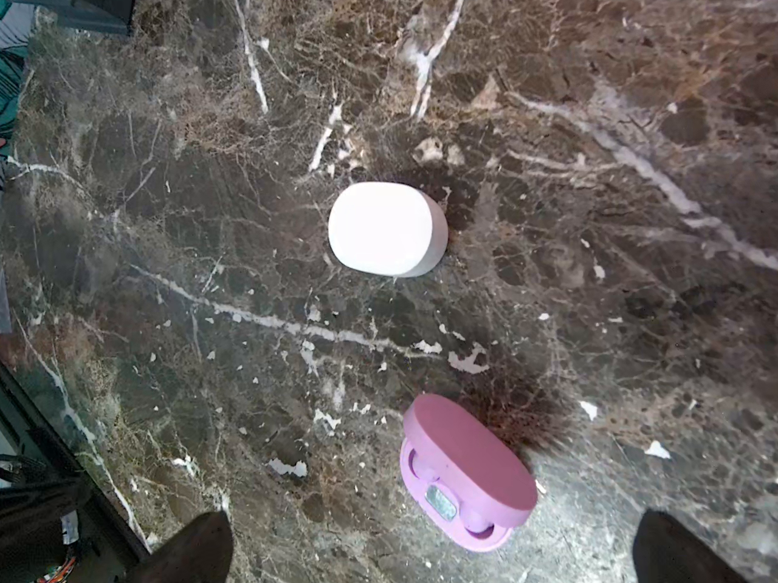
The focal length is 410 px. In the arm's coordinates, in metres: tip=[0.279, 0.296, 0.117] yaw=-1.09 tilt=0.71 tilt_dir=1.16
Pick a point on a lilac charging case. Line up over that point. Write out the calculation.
Lilac charging case: pixel (468, 481)
Spot straight below the gripper: (532, 433)
Offset right in the image: about -0.009 m
Offset up in the image: about -0.005 m
Image right, in the arm's axes = (cos(yaw), sin(yaw)) = (cos(-1.09), sin(-1.09)) = (0.462, -0.887)
Image up, in the arm's axes = (-sin(yaw), cos(yaw)) = (0.887, 0.462)
Move = offset right * image right + offset up * image up = -0.009 * (0.462, -0.887) + (-0.005) * (0.887, 0.462) = (-0.009, 0.006) m
Target = tip + move = (0.279, 0.296) + (-0.009, 0.006) = (0.270, 0.302) m
Distance to move = sqrt((-0.009)^2 + 0.006^2) = 0.011 m
Lined up to begin with (within 0.02 m)? 0.011 < 0.02, so yes
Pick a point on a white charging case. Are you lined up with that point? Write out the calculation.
White charging case: pixel (387, 223)
Spot straight below the gripper: (532, 433)
Offset right in the image: about -0.058 m
Offset up in the image: about 0.090 m
Image right, in the arm's axes = (cos(yaw), sin(yaw)) = (cos(-1.09), sin(-1.09)) = (0.462, -0.887)
Image up, in the arm's axes = (-sin(yaw), cos(yaw)) = (0.887, 0.462)
Move = offset right * image right + offset up * image up = -0.058 * (0.462, -0.887) + 0.090 * (0.887, 0.462) = (0.053, 0.093) m
Target = tip + move = (0.279, 0.296) + (0.053, 0.093) = (0.332, 0.389) m
Distance to move = sqrt(0.053^2 + 0.093^2) = 0.107 m
Lined up (within 0.02 m)? 0.107 >= 0.02, so no
